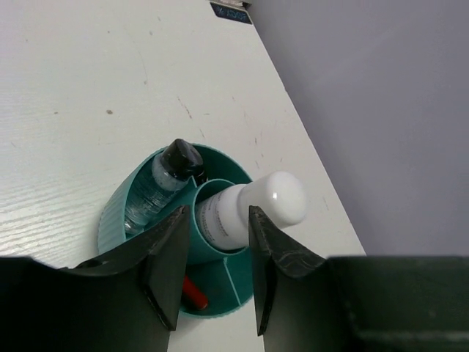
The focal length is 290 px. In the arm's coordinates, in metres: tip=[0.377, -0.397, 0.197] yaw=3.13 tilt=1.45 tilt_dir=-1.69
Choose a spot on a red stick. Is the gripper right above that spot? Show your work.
Red stick: pixel (193, 290)
Where the gripper would land: (106, 269)
Error right in the image: about 0.045 m
Error up in the image: about -0.024 m
Image right, in the arm's axes = (cos(yaw), sin(yaw)) = (cos(3.13), sin(3.13)) = (-1.000, 0.012)
Image up, in the arm's axes = (-sin(yaw), cos(yaw)) = (-0.012, -1.000)
Move = error right * image right + error up * image up = 0.045 * (-1.000, 0.012) + (-0.024) * (-0.012, -1.000) = (-0.045, 0.025) m
Goal = tip + move = (0.377, -0.397) + (-0.045, 0.025) = (0.332, -0.372) m
Distance to move = sqrt((-0.045)^2 + 0.025^2) = 0.051 m
Lined up (within 0.02 m)? 0.051 >= 0.02, so no
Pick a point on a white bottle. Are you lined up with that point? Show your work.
White bottle: pixel (272, 196)
Where the gripper would land: (106, 269)
Error right in the image: about 0.034 m
Error up in the image: about 0.015 m
Image right, in the arm's axes = (cos(yaw), sin(yaw)) = (cos(3.13), sin(3.13)) = (-1.000, 0.012)
Image up, in the arm's axes = (-sin(yaw), cos(yaw)) = (-0.012, -1.000)
Move = error right * image right + error up * image up = 0.034 * (-1.000, 0.012) + 0.015 * (-0.012, -1.000) = (-0.034, -0.015) m
Goal = tip + move = (0.377, -0.397) + (-0.034, -0.015) = (0.343, -0.412) m
Distance to move = sqrt((-0.034)^2 + (-0.015)^2) = 0.037 m
Lined up (within 0.02 m)? 0.037 >= 0.02, so no
